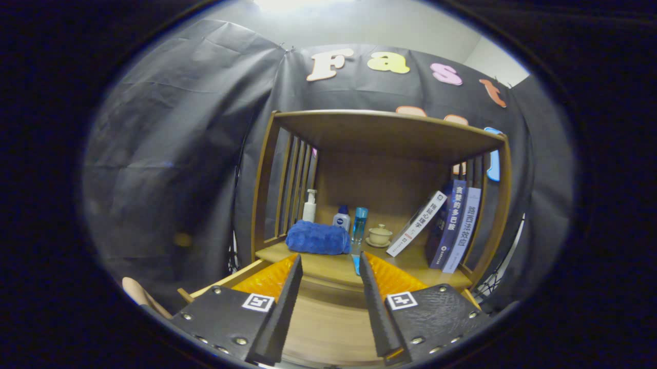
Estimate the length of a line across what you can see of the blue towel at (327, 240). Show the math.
Physical size ~ 16.4 cm
Edge pixels: (287, 233), (350, 244)
Apparent size = sqrt((350 - 287)**2 + (244 - 233)**2) = 64 px
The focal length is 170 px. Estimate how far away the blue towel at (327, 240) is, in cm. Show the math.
Depth = focal length * physical size / apparent size = 170 * 16.4 / 64 = 43.6 cm
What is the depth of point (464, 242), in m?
0.284
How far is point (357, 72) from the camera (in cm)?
66.3
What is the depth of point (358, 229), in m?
0.538
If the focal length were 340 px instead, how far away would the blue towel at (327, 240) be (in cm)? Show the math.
Depth = focal length * physical size / apparent size = 340 * 16.4 / 64 = 87.1 cm
